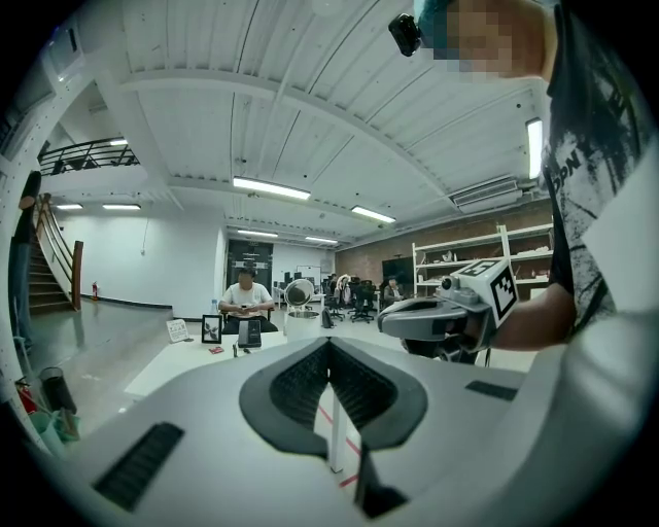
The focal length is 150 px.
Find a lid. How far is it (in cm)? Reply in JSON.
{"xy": [299, 293], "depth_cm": 65.2}
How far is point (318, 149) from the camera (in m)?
1.90
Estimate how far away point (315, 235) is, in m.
5.26
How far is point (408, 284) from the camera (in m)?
3.89
